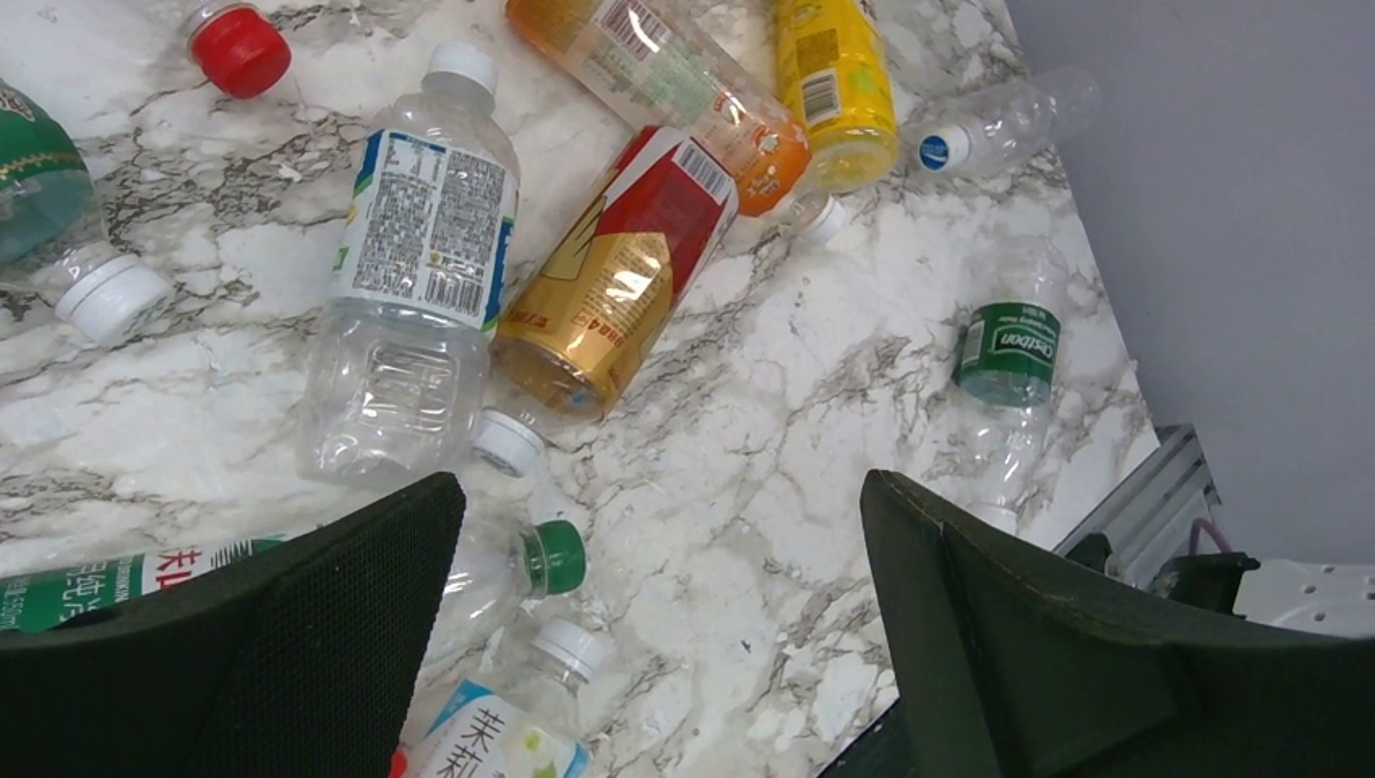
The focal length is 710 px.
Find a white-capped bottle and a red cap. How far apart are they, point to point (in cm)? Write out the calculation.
White-capped bottle: pixel (407, 316), depth ≈ 26.4 cm
Red cap: pixel (240, 52), depth ≈ 26.4 cm
Offset across the image ≈ 11.9 cm
Depth offset = 26.4 - 26.4 = 0.0 cm
Total distance = sqrt(offset across the image^2 + depth offset^2) = sqrt(11.9^2 + 0.0^2) = 11.9 cm
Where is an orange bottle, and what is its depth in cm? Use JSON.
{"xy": [628, 44], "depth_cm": 34.9}
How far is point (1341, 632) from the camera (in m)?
0.380
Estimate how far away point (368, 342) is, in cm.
25.7
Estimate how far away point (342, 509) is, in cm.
30.0
